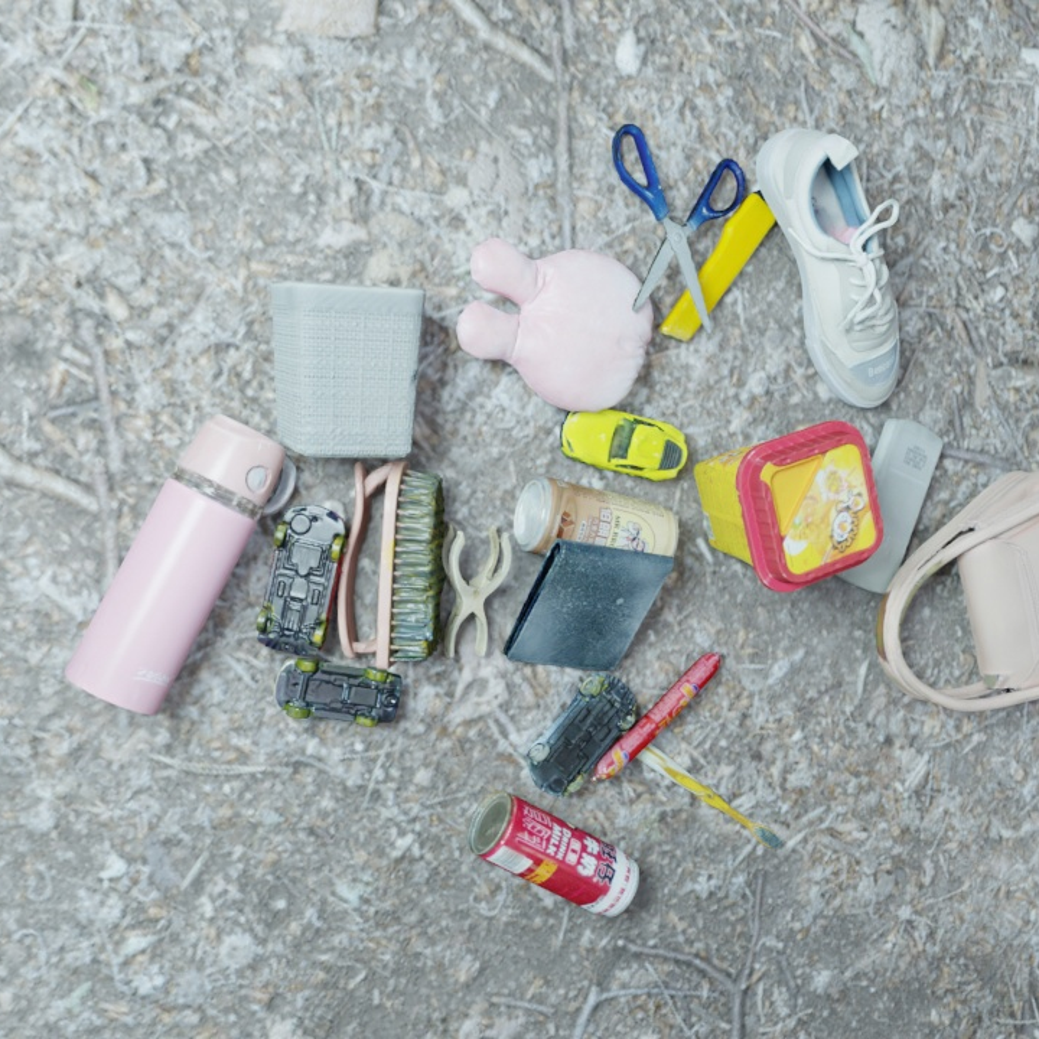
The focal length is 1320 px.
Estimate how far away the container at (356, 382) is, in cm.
90.0
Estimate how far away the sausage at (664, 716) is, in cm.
106.4
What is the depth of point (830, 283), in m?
1.010
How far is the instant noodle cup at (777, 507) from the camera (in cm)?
103.7
